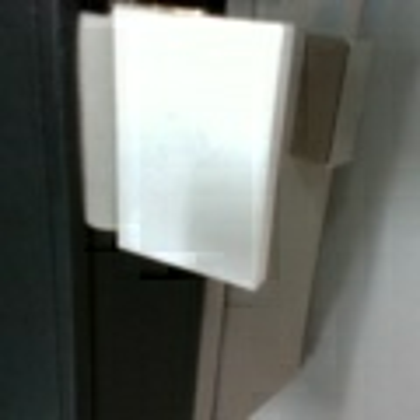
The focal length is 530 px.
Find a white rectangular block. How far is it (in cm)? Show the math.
Pixel: (204, 106)
Opposite edges: (179, 262), (207, 19)
Span in the image = sqrt((207 - 179)**2 + (262 - 19)**2) = 245 px
Actual span ~ 4.2 cm
Depth = focal length * actual span / span in the image = 530 * 4.2 / 245 = 9.1 cm
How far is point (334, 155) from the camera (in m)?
0.154
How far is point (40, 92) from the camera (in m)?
0.102
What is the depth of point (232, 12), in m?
0.127
